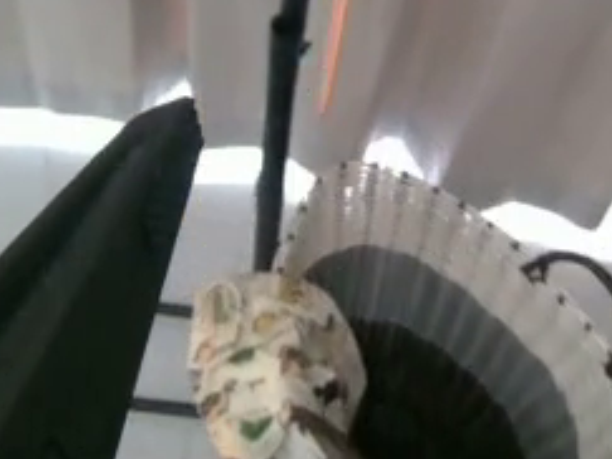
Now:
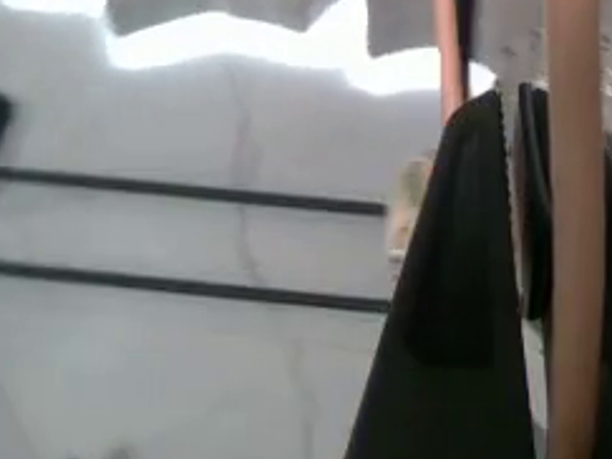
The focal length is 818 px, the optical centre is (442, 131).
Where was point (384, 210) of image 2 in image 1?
[189, 311]
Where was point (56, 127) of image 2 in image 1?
out of view
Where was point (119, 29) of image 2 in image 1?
out of view
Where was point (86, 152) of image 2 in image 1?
out of view
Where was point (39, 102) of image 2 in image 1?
out of view
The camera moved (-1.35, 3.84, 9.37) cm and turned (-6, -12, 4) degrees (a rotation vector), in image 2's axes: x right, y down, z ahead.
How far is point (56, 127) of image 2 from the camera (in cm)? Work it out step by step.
In image 1: out of view, so can't triangulate
Estimated depth ~ 124.3 cm
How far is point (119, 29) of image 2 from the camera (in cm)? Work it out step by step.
In image 1: out of view, so can't triangulate
Estimated depth ~ 130.7 cm
